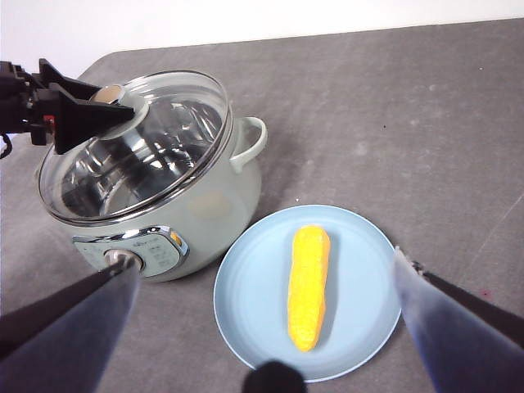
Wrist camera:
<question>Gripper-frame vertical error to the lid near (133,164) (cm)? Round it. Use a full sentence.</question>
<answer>The up/down move of the end effector in its own frame that lines it up with the lid near (133,164) is 8 centimeters down.</answer>
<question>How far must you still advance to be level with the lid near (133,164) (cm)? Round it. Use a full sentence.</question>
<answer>Counting only the direction the gripper points, the lid near (133,164) is ahead of the jaw tips by 39 centimeters.</answer>
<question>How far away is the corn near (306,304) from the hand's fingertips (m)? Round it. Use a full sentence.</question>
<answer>The distance separating the corn near (306,304) from the fingertips is 0.24 meters.</answer>
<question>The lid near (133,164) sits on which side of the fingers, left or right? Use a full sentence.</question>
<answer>To reach the lid near (133,164), the hand has to go left.</answer>
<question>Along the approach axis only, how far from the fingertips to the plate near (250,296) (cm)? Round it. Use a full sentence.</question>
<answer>The approach-axis offset between the TCP and the plate near (250,296) is 23 centimeters.</answer>
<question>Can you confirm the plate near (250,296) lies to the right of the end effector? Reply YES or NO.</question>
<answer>NO</answer>
